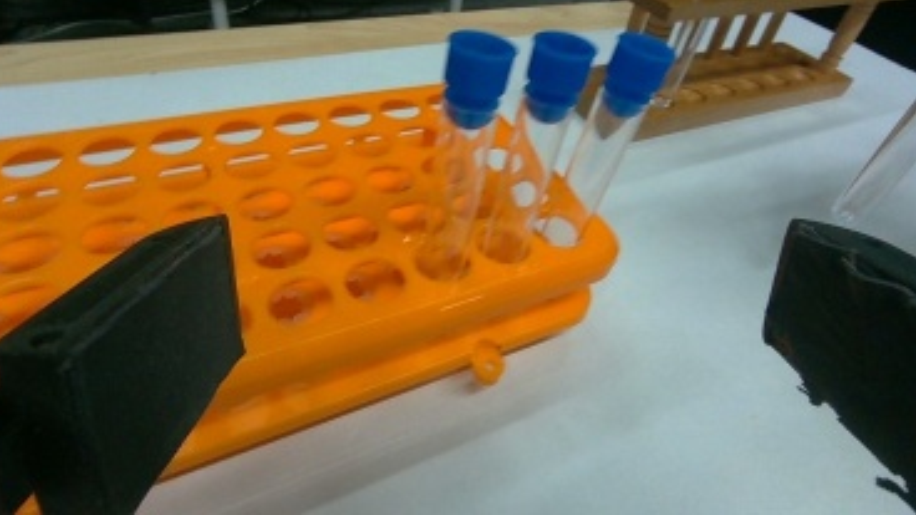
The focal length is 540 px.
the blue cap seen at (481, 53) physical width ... 0.5 in
